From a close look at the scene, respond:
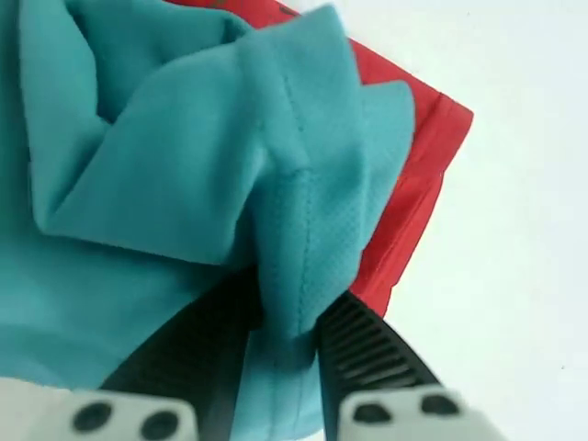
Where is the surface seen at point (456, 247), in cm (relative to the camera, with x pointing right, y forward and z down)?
(8.5, 22.9, 1.5)

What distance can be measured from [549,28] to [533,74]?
0.088 feet

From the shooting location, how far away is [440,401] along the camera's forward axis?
77 millimetres

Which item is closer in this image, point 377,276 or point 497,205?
point 377,276

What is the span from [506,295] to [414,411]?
19.6 centimetres

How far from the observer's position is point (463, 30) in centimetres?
21.2

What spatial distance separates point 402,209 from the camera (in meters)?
0.180

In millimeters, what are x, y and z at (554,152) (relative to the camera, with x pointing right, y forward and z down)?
(144, 238, -39)

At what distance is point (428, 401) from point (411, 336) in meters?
0.160

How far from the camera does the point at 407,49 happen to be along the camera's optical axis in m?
0.205

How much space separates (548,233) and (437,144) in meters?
0.117

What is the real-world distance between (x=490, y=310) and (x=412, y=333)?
0.051m

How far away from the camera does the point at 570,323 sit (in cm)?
26.0

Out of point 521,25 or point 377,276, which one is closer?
point 377,276

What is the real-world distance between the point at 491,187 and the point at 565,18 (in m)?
0.101

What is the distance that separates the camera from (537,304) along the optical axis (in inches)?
9.88

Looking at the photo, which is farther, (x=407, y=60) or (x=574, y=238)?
(x=574, y=238)

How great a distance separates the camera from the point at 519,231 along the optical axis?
23.9 cm

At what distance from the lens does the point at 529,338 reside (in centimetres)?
25.4

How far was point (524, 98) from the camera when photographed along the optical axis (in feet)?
0.745

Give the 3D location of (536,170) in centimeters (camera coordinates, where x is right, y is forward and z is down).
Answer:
(13.2, 23.6, -2.9)
